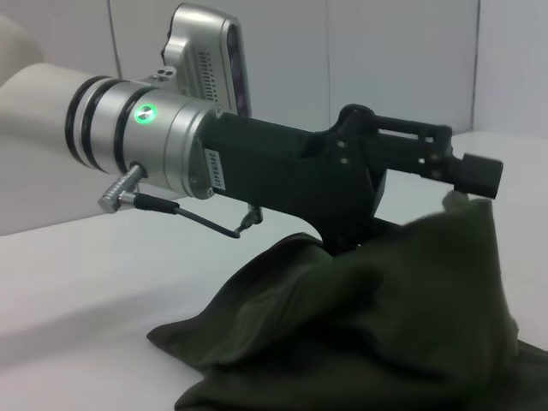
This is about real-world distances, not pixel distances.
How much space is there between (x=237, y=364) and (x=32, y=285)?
322 millimetres

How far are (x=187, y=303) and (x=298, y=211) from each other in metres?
0.217

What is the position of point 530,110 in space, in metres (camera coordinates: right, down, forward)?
(0.520, -0.199, 1.084)

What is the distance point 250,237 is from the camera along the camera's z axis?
2.200 ft

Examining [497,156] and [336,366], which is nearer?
[336,366]

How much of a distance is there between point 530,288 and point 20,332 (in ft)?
1.544

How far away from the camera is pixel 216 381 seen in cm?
36.7

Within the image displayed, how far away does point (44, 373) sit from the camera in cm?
41.2

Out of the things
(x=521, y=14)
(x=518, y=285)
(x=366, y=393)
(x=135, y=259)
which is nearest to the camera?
(x=366, y=393)

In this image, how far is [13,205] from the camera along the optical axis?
2.464 feet

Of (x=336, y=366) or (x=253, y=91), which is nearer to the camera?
(x=336, y=366)

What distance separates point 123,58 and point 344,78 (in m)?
0.422

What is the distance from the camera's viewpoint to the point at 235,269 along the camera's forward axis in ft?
1.899

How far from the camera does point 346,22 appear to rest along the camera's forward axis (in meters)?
0.975

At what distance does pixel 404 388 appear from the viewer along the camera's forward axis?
1.022ft

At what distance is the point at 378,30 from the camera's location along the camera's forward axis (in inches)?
40.03

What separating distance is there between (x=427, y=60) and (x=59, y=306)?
0.883 meters

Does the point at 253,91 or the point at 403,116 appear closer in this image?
the point at 253,91

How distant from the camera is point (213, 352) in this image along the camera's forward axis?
39.8cm

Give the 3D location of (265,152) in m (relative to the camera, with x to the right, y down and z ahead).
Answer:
(-0.008, -0.034, 0.326)

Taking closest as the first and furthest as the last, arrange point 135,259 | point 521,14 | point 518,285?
1. point 518,285
2. point 135,259
3. point 521,14

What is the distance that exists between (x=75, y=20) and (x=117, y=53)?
0.071 meters

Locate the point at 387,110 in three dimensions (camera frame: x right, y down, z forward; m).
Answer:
(0.225, -0.202, 1.080)
